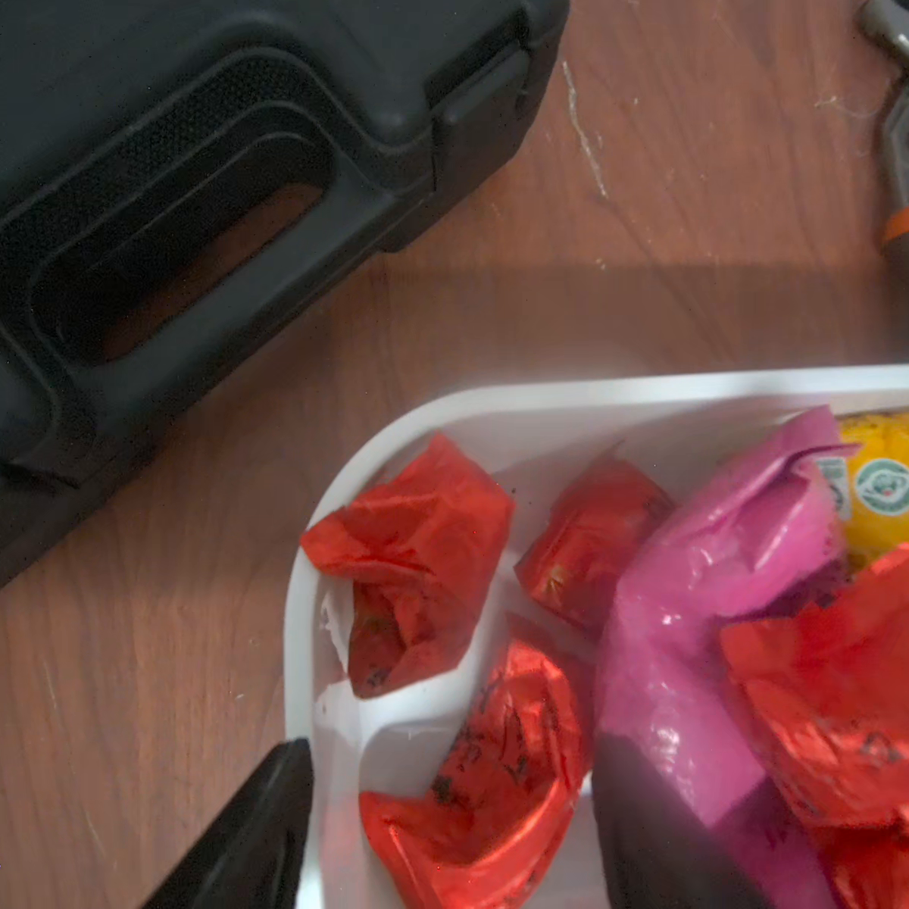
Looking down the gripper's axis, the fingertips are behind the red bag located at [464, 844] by 2 cm.
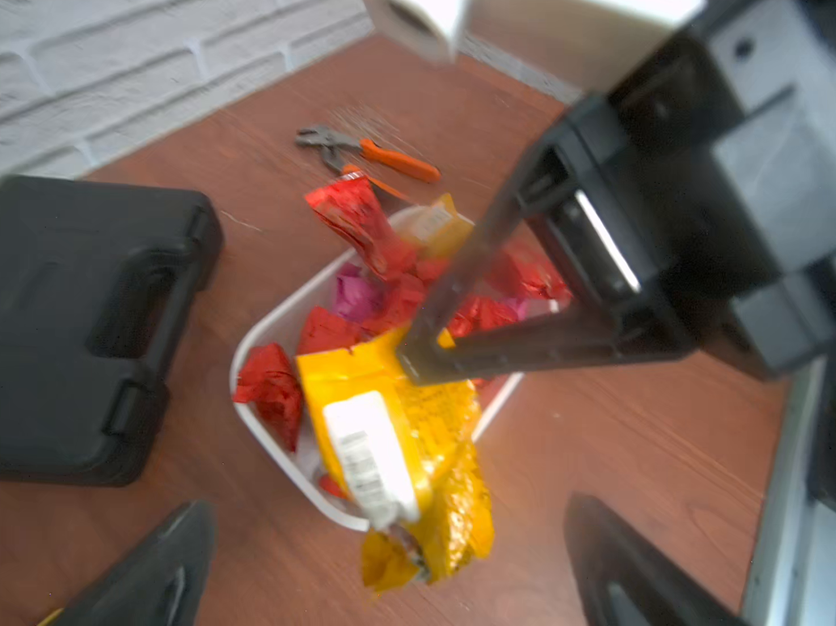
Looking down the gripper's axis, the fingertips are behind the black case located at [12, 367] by 14 cm.
